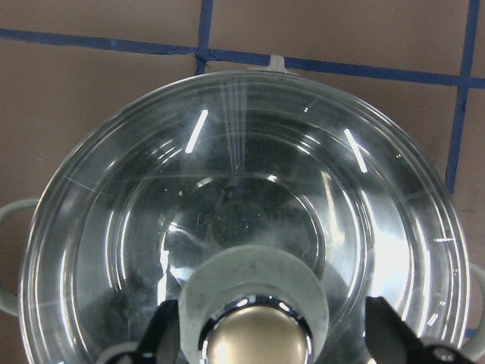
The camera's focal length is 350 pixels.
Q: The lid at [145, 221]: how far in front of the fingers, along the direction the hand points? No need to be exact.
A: 10 cm
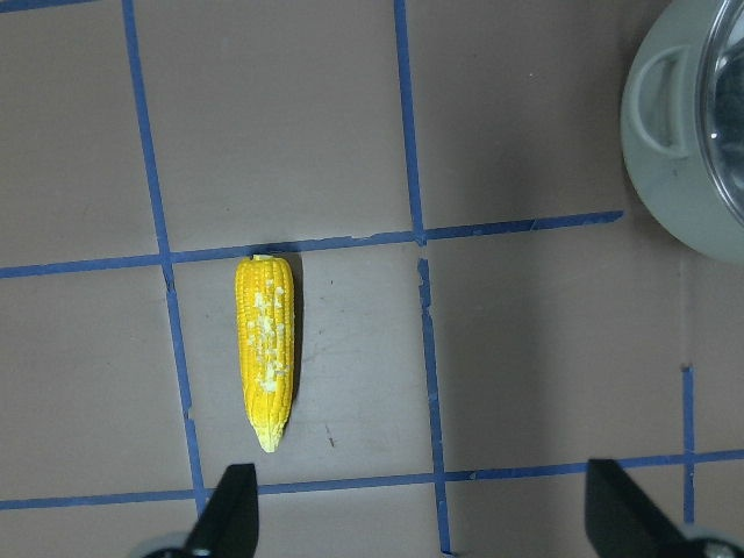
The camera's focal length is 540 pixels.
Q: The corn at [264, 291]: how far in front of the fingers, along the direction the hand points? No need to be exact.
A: 30 cm
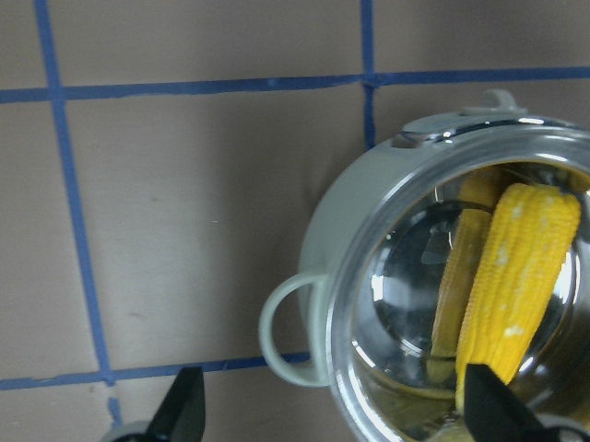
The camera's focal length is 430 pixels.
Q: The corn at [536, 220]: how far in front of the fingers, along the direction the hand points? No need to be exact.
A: 14 cm
